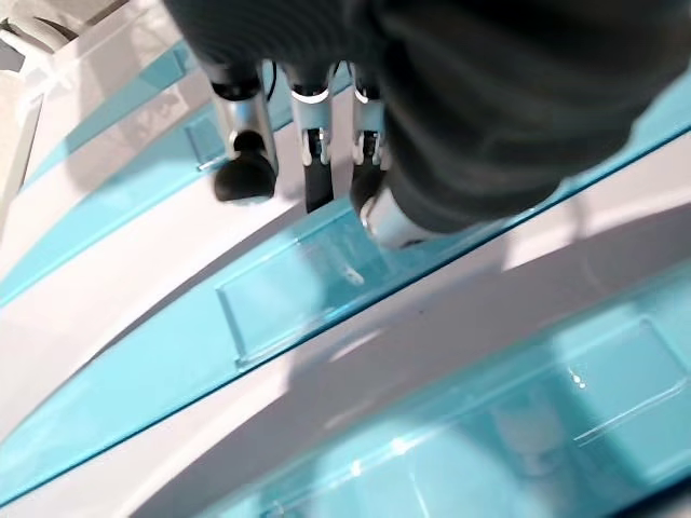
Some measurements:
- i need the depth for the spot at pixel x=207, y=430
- 15.7 cm
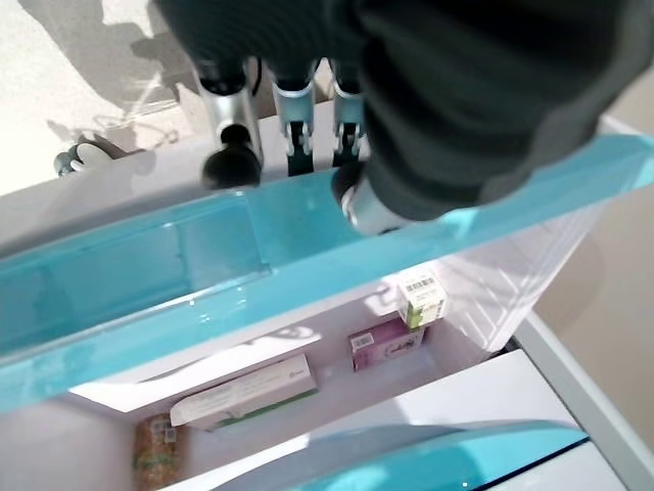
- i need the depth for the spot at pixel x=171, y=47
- 55.6 cm
